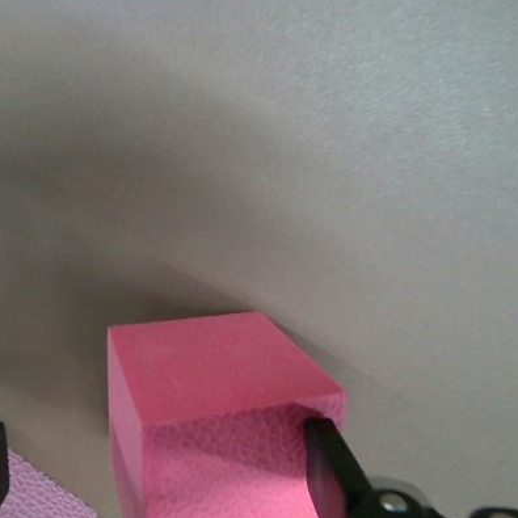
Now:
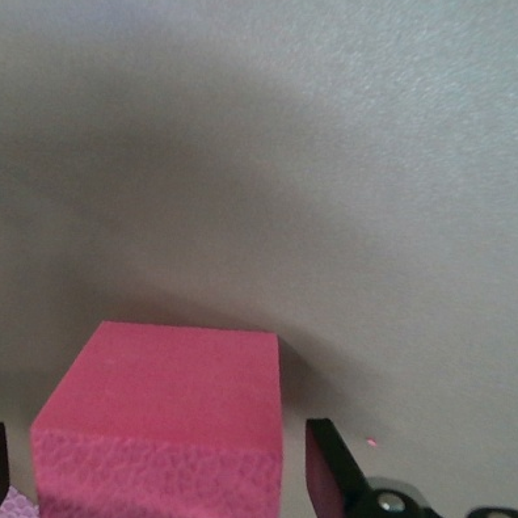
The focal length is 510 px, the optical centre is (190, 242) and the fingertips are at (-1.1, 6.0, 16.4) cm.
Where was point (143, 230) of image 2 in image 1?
[137, 224]
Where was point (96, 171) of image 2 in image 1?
[95, 174]
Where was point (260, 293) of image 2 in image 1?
[237, 278]
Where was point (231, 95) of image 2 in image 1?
[209, 111]
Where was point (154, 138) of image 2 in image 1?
[144, 147]
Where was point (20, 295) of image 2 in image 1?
[28, 283]
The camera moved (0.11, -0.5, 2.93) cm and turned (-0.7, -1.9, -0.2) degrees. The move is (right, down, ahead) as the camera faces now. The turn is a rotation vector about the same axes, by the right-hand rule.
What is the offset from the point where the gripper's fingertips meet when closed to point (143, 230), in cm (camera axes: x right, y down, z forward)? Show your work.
Match in image 1: (137, 224)
Lens distortion: small
With the camera's turn undone = (137, 224) rotated by (0.7, 1.9, 0.2) degrees = (154, 218)
Disparity in y = 218 - 230 = -12 px
Pixels from centre = 218 - 242 = -24 px
Depth = (focal length × move down - pixels from centre × move ahead) / disparity = (510 × (-0.5) - (-24) × 2.93) / (-12) = (-255 - (-70.32)) / (-12) = -184.68 / (-12) = 15.4 cm
Right of the camera = (x - centre x) × depth / focal length = (143 - 190) × 15.4 / 510 = -1.4 cm
Down from the camera = (y - centre y) × depth / focal length = (230 - 242) × 15.4 / 510 = -0.4 cm
From the fingertips = (right, down, depth) - fingertips = (-1.4, -0.4, 15.4) - (-1.1, 6.0, 16.4) = (-0.3, -6.4, -1.0) cm
Between the fingers? no
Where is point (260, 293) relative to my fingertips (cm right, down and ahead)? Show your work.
Match in image 1: (237, 278)
Lens distortion: small
With the camera's turn undone = (237, 278) rotated by (0.7, 1.9, 0.2) degrees = (254, 272)
Disparity in y = 272 - 293 = -21 px
Pixels from centre = 272 - 242 = 30 px
Depth = (focal length × move down - pixels from centre × move ahead) / disparity = (510 × (-0.5) - 30 × 2.93) / (-21) = (-255 - 87.9) / (-21) = -342.9 / (-21) = 16.3 cm
Right of the camera = (x - centre x) × depth / focal length = (260 - 190) × 16.3 / 510 = 2.2 cm
Down from the camera = (y - centre y) × depth / focal length = (293 - 242) × 16.3 / 510 = 1.6 cm
From the fingertips = (right, down, depth) - fingertips = (2.2, 1.6, 16.3) - (-1.1, 6.0, 16.4) = (3.3, -4.4, -0.1) cm
Between the fingers? no
